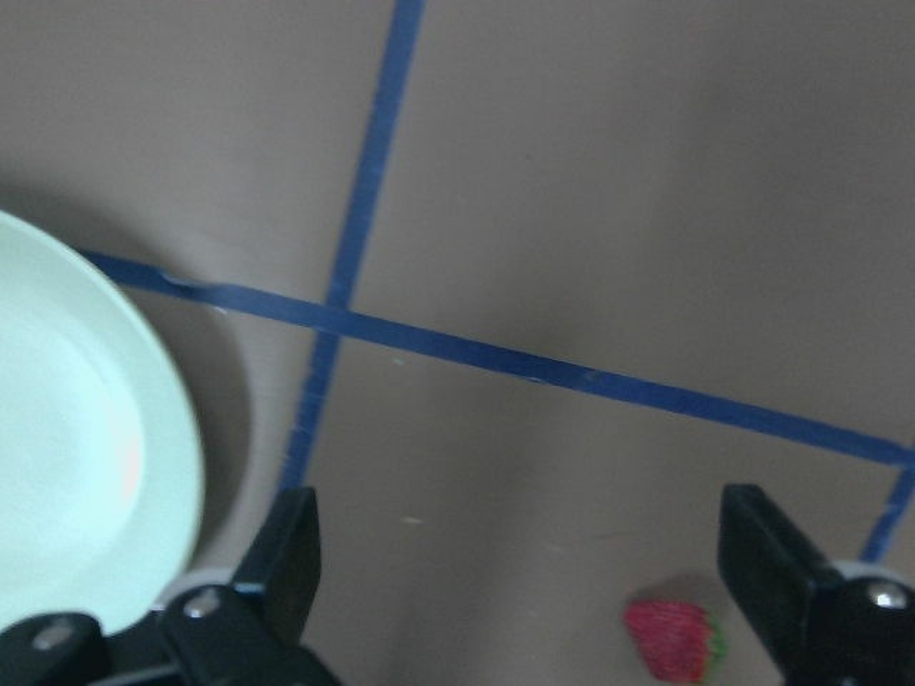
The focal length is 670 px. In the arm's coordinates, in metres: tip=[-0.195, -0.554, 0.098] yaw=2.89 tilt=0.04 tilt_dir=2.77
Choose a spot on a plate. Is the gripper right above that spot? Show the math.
Plate: at (100, 442)
Where the gripper would land: (495, 387)
Offset right in the image ~ -0.149 m
Offset up in the image ~ -0.016 m
Image right, in the arm's axes = (cos(yaw), sin(yaw)) = (cos(2.89), sin(2.89)) = (-0.969, 0.249)
Image up, in the arm's axes = (-sin(yaw), cos(yaw)) = (-0.249, -0.969)
Move = offset right * image right + offset up * image up = -0.149 * (-0.969, 0.249) + (-0.016) * (-0.249, -0.969) = (0.148, -0.022) m
Target = tip + move = (-0.195, -0.554) + (0.148, -0.022) = (-0.047, -0.576) m
Distance to move = sqrt(0.148**2 + (-0.022)**2) = 0.150 m
Lined up (within 0.02 m)? 0.150 >= 0.02, so no
